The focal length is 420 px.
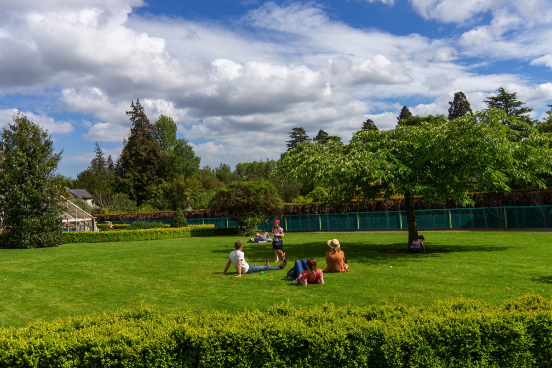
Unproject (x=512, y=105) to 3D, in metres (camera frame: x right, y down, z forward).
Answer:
(32.36, -10.81, 57.16)

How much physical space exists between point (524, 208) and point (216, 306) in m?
25.3

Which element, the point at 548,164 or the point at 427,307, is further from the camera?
the point at 548,164

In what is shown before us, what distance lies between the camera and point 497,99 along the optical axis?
2288 inches

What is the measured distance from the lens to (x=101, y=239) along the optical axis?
98.3 ft

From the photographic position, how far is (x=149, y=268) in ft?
48.3

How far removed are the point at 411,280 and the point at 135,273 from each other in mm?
8597

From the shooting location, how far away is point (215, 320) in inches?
244

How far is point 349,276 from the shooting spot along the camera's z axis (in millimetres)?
11719

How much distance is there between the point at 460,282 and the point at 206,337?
7.37 meters

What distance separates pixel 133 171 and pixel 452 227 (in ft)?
176

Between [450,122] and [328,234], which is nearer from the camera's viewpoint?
[450,122]

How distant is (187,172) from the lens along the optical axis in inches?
2982

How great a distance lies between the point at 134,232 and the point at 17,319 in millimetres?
23572

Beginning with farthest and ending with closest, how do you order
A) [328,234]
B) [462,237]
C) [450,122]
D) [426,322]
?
[328,234] > [462,237] > [450,122] > [426,322]

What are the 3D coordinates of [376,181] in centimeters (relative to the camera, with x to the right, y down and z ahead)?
(390, -10, 1627)

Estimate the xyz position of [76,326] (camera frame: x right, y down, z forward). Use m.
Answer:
(-3.08, 2.19, 6.42)

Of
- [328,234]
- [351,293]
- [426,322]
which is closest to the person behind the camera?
[426,322]

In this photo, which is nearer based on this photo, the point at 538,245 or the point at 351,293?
the point at 351,293

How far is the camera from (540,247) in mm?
16797

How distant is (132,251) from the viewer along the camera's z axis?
20734 millimetres

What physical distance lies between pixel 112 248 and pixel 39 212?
5.33m

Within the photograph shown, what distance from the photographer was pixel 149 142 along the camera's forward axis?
72.1 metres
